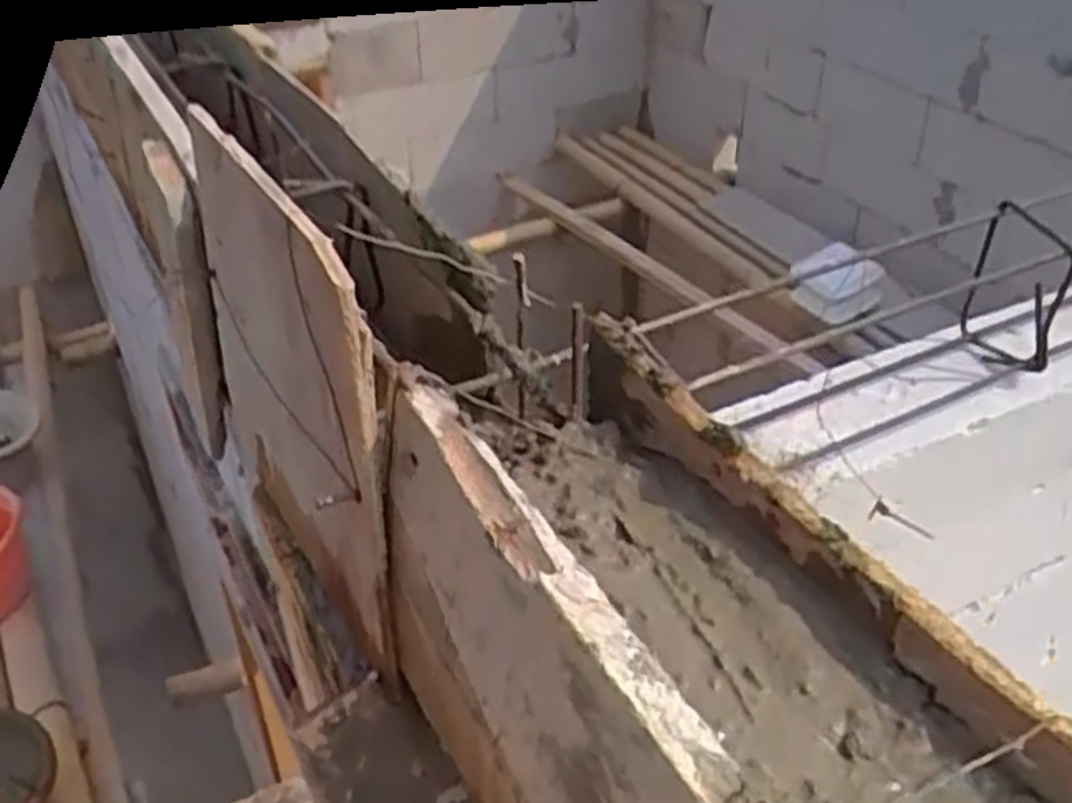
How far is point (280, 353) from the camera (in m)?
0.510
